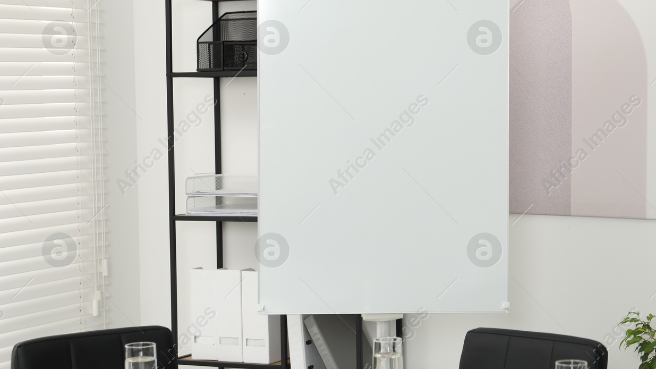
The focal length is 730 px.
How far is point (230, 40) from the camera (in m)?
3.092
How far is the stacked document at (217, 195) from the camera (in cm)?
307.4
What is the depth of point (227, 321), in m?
3.064
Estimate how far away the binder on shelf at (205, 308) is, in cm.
310.5
